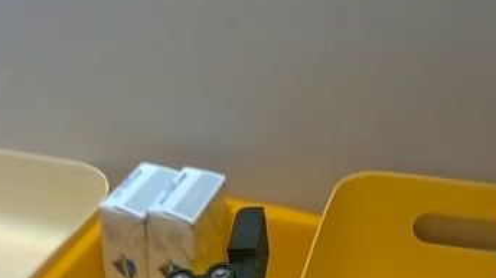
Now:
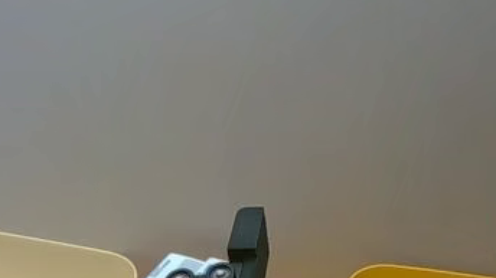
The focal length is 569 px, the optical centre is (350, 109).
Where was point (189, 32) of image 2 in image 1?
out of view
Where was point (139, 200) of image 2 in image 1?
[106, 108]
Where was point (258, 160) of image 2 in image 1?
[233, 61]
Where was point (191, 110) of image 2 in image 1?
[155, 5]
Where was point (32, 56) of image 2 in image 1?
out of view
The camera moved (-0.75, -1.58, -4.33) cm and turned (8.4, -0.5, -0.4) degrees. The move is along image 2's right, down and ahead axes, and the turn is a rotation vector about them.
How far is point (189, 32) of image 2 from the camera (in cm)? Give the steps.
Same point in image 1: out of view, so can't triangulate
Depth: about 44.1 cm
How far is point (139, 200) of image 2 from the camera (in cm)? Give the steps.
Same point in image 1: (106, 108)
Lens distortion: small
Without the rotation = (106, 108) rotated by (-8.4, 0.5, 0.4) degrees = (109, 190)
Disparity in x = 109 - 139 = -30 px
Pixels from centre = 109 - 350 = -241 px
Depth = (focal length * move right - pixels from centre * move ahead) / disparity = (569 * (-0.75) - (-241) * (-4.33)) / (-30) = (-426.75 - 1043.53) / (-30) = -1470.28 / (-30) = 49.0 cm
